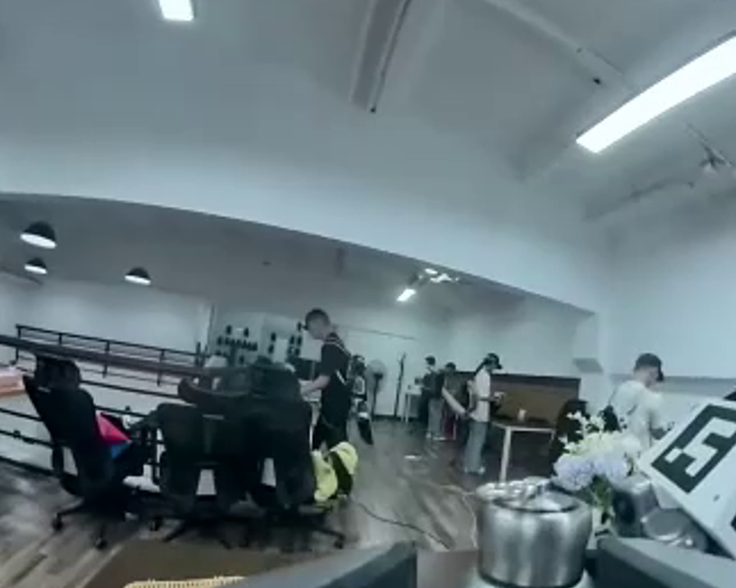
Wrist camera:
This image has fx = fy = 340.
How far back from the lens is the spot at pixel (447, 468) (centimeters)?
About 439.0 cm
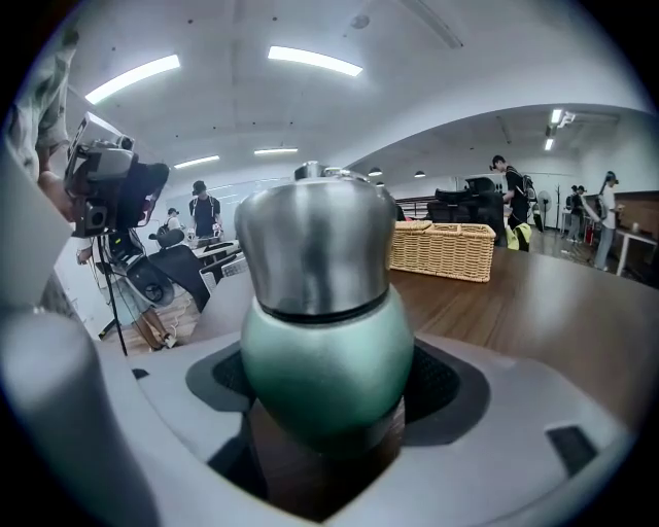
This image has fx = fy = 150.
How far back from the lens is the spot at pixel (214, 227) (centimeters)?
About 226.8 cm
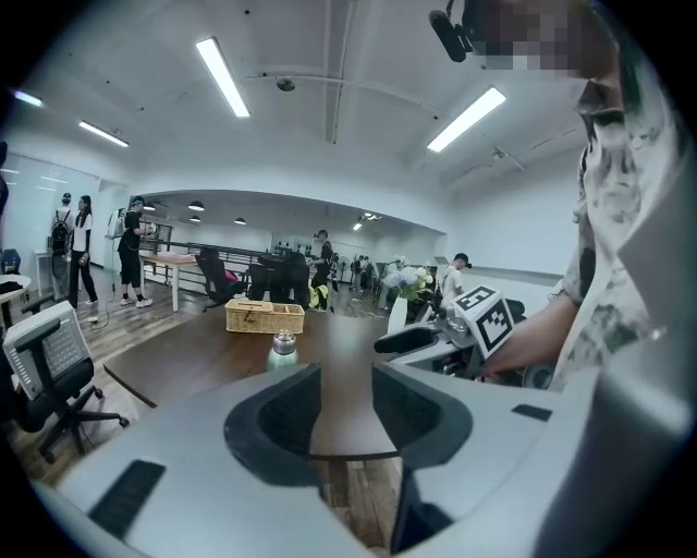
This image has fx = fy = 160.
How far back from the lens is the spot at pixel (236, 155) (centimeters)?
About 270.5 cm
